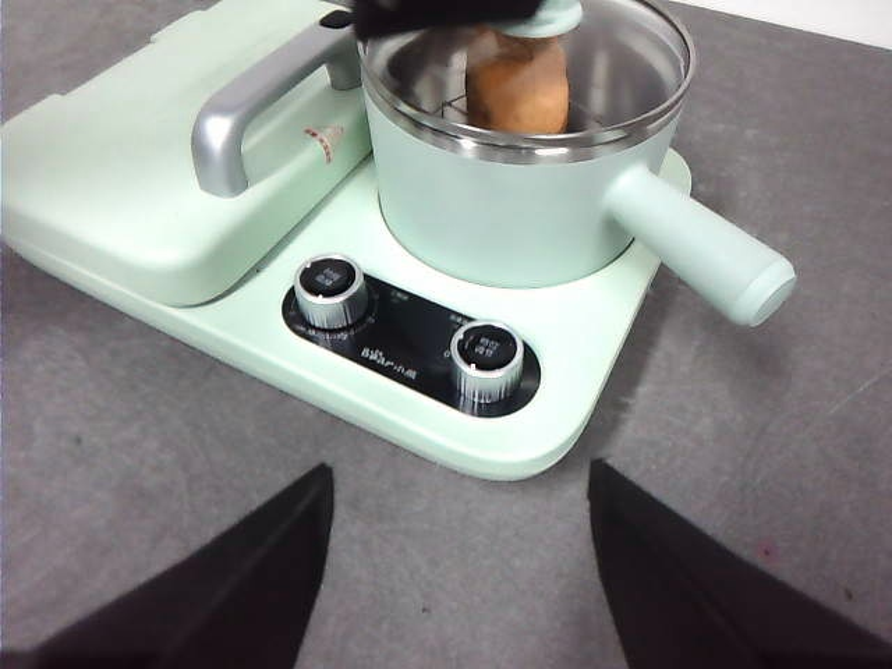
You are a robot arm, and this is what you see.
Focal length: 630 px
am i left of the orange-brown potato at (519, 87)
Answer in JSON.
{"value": true}
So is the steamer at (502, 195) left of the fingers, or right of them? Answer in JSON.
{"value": "right"}
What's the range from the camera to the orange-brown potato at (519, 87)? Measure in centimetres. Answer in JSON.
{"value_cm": 30.3}
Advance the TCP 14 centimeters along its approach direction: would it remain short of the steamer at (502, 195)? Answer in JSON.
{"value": true}
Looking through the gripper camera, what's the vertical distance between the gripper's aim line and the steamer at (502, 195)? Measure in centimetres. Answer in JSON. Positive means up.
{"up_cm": 2.8}
